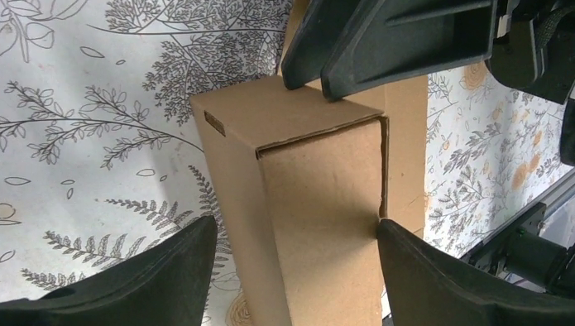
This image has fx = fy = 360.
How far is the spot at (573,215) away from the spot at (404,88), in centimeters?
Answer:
~65.2cm
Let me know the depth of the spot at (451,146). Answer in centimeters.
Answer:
~34.0cm
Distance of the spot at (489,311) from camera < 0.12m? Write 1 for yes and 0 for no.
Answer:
1
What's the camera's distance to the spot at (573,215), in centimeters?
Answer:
~67.0cm
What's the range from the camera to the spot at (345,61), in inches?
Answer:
~5.4in
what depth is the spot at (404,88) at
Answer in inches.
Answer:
~10.3in
